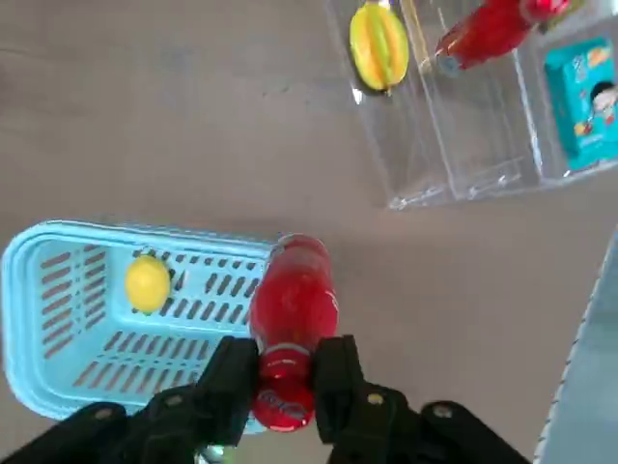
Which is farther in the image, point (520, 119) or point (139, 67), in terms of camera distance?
point (520, 119)

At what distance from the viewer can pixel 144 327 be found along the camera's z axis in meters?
0.588

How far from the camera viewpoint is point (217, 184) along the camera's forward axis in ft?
1.816

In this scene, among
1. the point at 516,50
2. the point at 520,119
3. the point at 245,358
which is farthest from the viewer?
the point at 520,119

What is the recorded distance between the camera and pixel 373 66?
1.567 feet

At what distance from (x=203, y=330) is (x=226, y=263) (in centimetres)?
11.8

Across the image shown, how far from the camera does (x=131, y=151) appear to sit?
53.9cm

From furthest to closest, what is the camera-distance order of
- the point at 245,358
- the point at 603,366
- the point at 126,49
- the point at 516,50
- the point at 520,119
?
the point at 603,366 → the point at 520,119 → the point at 126,49 → the point at 516,50 → the point at 245,358

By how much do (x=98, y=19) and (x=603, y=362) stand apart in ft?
3.252

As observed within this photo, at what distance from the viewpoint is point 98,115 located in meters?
0.526

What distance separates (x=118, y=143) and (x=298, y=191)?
0.885 ft

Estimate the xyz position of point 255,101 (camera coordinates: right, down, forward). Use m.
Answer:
(-0.080, -0.192, 0.530)

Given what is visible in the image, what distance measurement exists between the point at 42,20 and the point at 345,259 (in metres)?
0.532

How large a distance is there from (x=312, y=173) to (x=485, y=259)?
30.8 cm

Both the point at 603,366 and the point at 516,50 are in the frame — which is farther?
the point at 603,366

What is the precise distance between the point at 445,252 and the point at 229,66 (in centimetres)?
42.5

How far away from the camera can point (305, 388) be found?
12.6 cm

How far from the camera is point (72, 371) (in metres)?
0.473

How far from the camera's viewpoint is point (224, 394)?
0.102m

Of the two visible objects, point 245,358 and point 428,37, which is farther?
point 428,37

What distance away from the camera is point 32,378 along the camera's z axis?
42.9 centimetres

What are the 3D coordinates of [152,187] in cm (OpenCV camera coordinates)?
(-23.7, -7.2, 55.1)

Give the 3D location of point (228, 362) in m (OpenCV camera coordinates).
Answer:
(-0.027, 0.040, 0.118)
